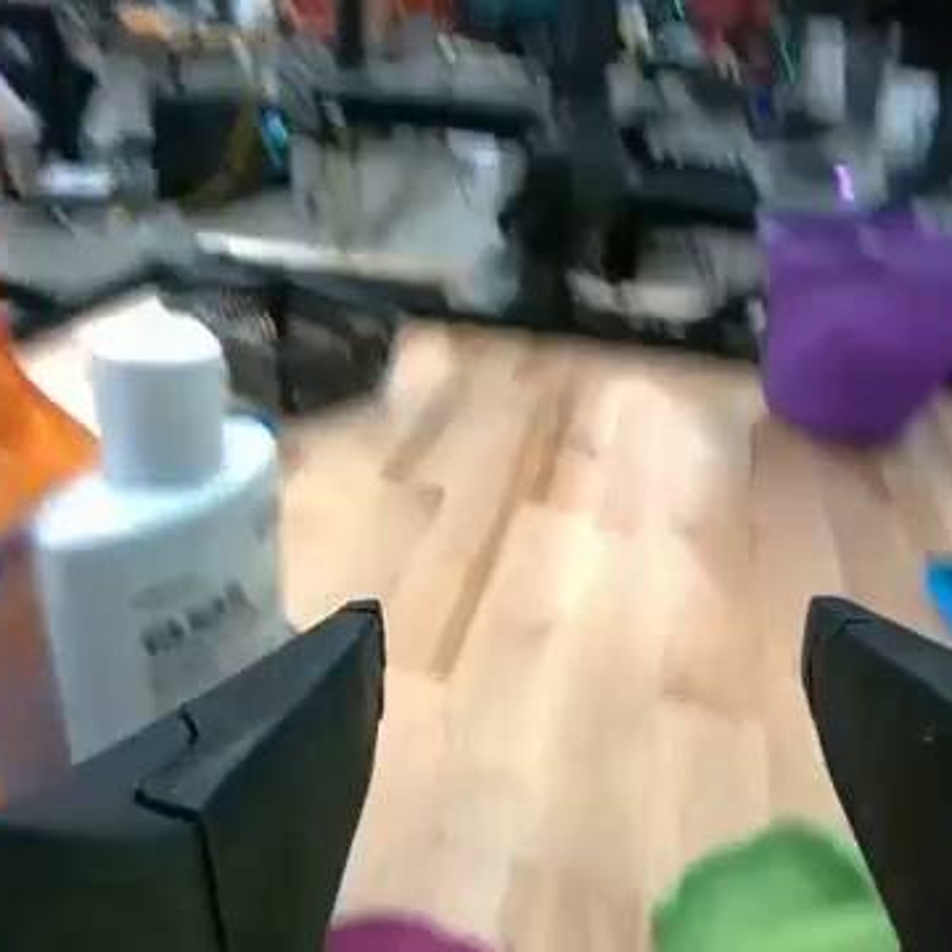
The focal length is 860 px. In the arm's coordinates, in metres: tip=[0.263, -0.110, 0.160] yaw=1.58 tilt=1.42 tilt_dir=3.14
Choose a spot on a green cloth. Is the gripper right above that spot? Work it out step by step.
Green cloth: pixel (776, 895)
Where the gripper would land: below the picture
Error right in the picture ≈ 0.087 m
Error up in the picture ≈ 0.087 m
Picture right, in the arm's axes = (cos(yaw), sin(yaw)) = (cos(1.58), sin(1.58)) = (-0.009, 1.000)
Picture up, in the arm's axes = (-sin(yaw), cos(yaw)) = (-1.000, -0.009)
Move = error right × picture right + error up × picture up = 0.087 × (-0.009, 1.000) + 0.087 × (-1.000, -0.009) = (-0.088, 0.086) m
New position = tip + move = (0.263, -0.110) + (-0.088, 0.086) = (0.175, -0.024) m
Distance to move = √((-0.088)² + 0.086²) = 0.123 m
Lined up (within 0.02 m)? 0.123 ≥ 0.02, so no
